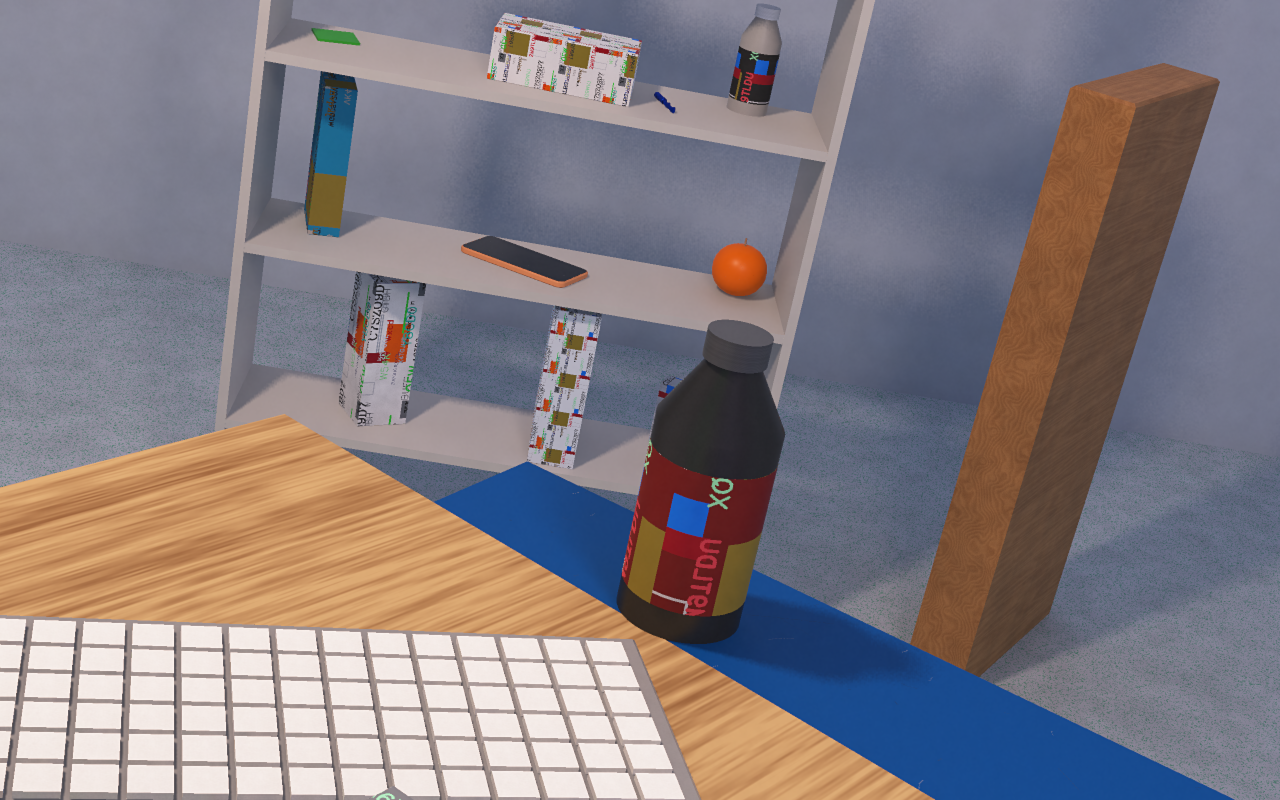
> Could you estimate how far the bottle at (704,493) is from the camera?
79 cm
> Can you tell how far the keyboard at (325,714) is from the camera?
69 cm
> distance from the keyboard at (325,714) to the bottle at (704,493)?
20 cm
